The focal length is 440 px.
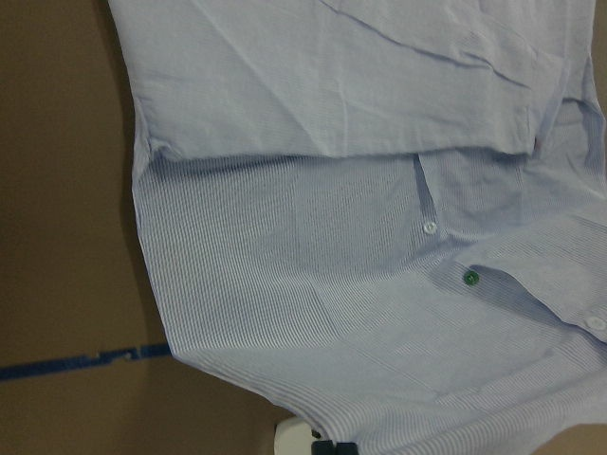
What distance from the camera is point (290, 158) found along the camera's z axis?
13.24 inches

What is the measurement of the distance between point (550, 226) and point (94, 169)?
1.391 feet

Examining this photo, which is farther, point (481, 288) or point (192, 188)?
point (481, 288)

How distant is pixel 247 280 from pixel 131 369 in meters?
0.11

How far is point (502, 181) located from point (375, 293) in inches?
7.57

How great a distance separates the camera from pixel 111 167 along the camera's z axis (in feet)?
1.04

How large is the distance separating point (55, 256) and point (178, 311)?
0.10 meters

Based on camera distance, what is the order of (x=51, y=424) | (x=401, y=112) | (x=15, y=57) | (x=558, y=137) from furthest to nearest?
(x=558, y=137) → (x=401, y=112) → (x=51, y=424) → (x=15, y=57)

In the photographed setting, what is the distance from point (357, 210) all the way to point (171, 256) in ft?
0.49

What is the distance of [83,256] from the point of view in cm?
31.8

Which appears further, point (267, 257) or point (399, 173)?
point (399, 173)

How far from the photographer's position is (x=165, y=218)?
1.014 feet

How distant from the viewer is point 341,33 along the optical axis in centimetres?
34.9

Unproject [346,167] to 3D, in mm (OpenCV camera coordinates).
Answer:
(35, -51, 361)

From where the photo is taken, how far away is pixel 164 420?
13.74 inches

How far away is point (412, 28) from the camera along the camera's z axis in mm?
380

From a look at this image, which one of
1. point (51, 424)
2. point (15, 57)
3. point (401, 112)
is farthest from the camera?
point (401, 112)

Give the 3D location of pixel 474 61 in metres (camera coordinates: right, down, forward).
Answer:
(0.160, -0.159, 0.413)

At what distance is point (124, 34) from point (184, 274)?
170 millimetres

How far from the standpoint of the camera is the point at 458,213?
41.1 centimetres

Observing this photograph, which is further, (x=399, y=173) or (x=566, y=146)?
(x=566, y=146)

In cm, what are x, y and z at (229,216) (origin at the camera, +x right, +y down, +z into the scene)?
(-5.3, -1.0, 31.2)

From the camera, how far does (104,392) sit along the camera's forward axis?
12.94 inches
